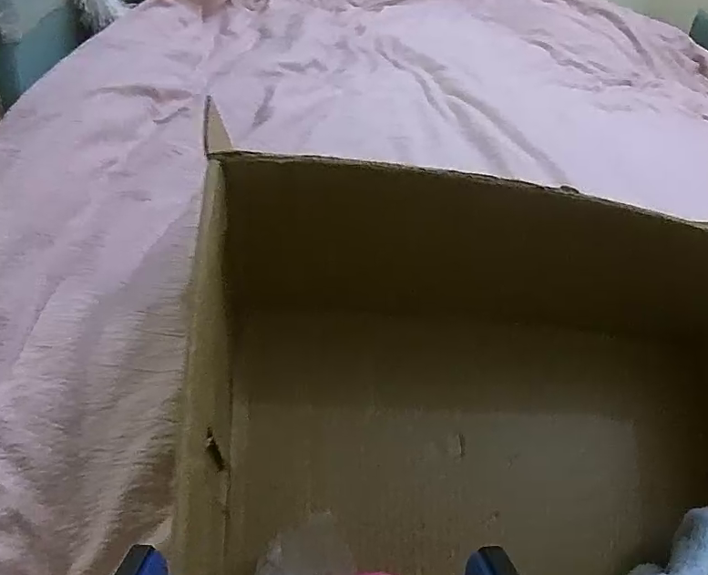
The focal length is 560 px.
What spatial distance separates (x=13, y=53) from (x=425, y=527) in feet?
1.568

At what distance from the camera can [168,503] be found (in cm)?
23.3

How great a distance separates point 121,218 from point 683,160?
29.95 inches

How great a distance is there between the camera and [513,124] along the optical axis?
25.29 inches

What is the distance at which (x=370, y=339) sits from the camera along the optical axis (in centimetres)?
26.7

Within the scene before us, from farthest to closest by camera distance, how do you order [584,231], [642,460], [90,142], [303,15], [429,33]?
[429,33]
[303,15]
[90,142]
[642,460]
[584,231]

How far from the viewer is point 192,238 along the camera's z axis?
0.371 meters

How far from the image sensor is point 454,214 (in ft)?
0.669

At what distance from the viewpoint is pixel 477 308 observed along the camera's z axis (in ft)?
0.883

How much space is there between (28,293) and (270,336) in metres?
0.167

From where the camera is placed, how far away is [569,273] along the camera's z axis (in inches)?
9.37

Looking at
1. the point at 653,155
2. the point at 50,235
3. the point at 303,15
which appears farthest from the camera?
the point at 303,15

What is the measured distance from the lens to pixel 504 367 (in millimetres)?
271

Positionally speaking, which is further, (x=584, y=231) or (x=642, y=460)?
(x=642, y=460)

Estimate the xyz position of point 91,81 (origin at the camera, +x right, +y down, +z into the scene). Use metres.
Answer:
(-0.228, -0.197, 0.446)

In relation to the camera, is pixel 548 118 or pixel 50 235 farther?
pixel 548 118

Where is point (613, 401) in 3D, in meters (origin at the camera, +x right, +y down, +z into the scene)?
(0.139, 0.055, 0.272)

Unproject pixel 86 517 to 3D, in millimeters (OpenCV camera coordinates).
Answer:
(-125, 102, 223)

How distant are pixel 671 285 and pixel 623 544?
0.420ft

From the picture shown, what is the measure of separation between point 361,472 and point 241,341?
0.268ft

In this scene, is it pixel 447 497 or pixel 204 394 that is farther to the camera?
pixel 447 497

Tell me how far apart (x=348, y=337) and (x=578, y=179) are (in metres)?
0.407

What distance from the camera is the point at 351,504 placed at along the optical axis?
0.227 metres
